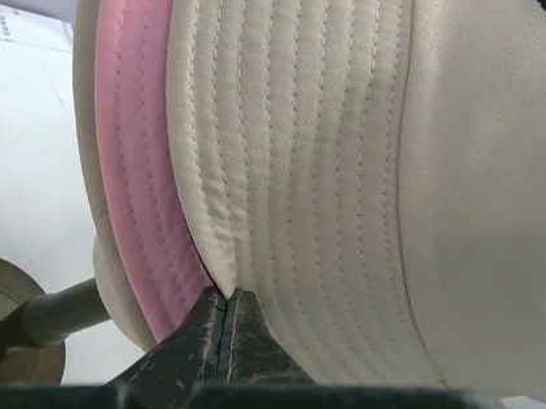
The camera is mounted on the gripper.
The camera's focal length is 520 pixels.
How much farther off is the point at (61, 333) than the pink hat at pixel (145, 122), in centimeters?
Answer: 19.6
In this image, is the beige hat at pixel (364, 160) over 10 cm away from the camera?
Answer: yes
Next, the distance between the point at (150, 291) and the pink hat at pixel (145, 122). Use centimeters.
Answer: 5.0
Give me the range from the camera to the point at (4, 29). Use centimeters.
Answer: 55.8
